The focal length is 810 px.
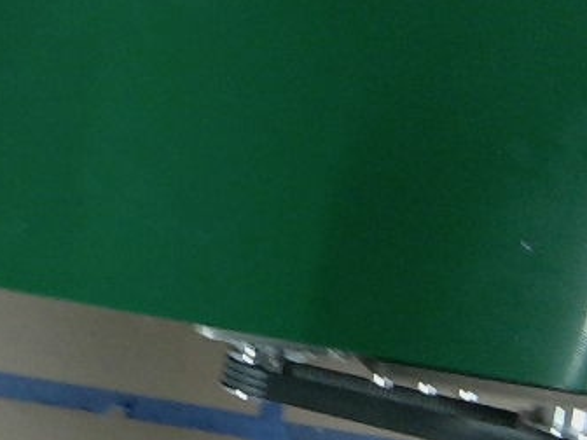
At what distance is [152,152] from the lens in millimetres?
247

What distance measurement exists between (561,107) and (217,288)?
0.123 metres

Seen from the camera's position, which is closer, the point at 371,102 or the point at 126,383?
the point at 371,102

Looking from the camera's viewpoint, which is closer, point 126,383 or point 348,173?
point 348,173

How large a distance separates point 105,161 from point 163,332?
0.094 meters

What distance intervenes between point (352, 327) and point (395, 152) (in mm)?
57

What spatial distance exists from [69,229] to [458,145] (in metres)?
0.125

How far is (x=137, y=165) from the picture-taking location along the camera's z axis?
0.247 metres

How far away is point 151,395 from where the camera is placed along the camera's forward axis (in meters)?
0.317

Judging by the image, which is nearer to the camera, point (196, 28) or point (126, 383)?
point (196, 28)

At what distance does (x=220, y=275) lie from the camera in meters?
0.254

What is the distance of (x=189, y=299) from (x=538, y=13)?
0.466ft

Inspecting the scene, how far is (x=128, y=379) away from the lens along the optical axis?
31.5cm

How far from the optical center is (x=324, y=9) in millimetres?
251

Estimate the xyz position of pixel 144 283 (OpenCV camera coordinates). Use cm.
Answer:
(-4.7, 2.0, 25.0)

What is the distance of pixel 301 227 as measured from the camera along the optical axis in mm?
256

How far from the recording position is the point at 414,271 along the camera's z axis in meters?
0.263

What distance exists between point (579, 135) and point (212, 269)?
12.4cm

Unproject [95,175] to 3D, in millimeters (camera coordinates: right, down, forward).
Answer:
(-61, -14, 245)

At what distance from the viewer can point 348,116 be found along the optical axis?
0.255m

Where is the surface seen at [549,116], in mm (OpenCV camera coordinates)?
(81, -33, 265)
